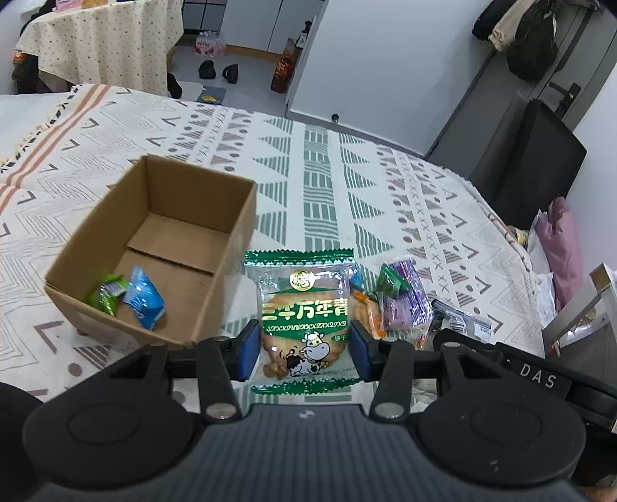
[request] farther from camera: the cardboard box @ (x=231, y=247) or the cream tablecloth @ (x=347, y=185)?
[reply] cream tablecloth
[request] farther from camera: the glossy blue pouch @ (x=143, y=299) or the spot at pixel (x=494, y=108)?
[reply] spot at pixel (x=494, y=108)
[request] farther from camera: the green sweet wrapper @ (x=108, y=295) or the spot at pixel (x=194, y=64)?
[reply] spot at pixel (x=194, y=64)
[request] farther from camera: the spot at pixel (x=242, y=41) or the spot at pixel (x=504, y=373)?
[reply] spot at pixel (x=242, y=41)
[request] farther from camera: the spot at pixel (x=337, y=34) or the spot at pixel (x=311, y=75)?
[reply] spot at pixel (x=311, y=75)
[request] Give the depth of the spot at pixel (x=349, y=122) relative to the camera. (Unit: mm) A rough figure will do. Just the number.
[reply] 1560
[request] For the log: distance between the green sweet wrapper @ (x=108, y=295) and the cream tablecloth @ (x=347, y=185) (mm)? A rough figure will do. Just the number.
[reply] 445
